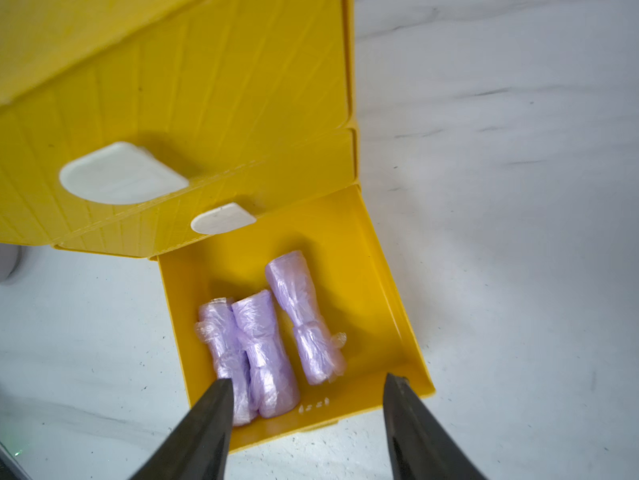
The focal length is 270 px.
Please report the distance between the lens and the open yellow drawer at 361,280.
=> About 10.3 inches.
From this vantage point, how far off is the spot at 534,153?
=> It's roughly 10.1 inches from the lens.
what depth is the spot at 188,52 at
=> I'd say 2.8 inches.
Who is nearer to the camera, the spot at 82,271 or the spot at 184,285?
=> The spot at 184,285 is in front.
Could you tell me how far apart the open yellow drawer at 361,280 and the spot at 534,153 really are?
=> Roughly 7.6 inches.
Tell me which of the spot at 370,420 and the spot at 136,303 sits nearer to the lens.
=> the spot at 370,420
Work out how far the spot at 136,303 is from the spot at 525,223.
=> Straight line: 16.0 inches.
